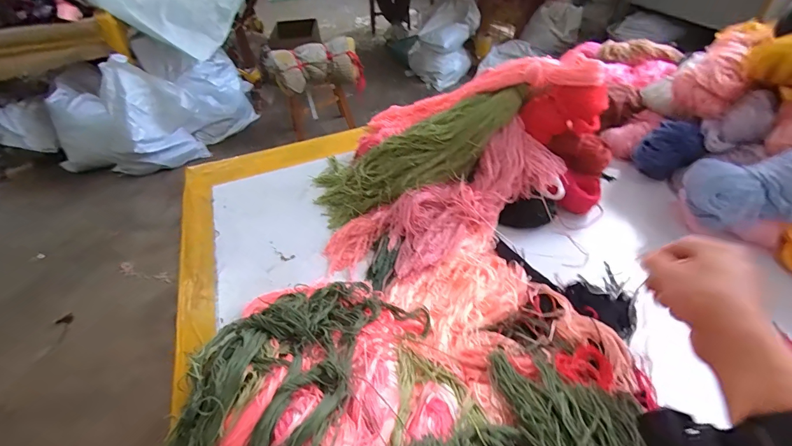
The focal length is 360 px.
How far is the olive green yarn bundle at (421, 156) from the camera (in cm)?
56.8
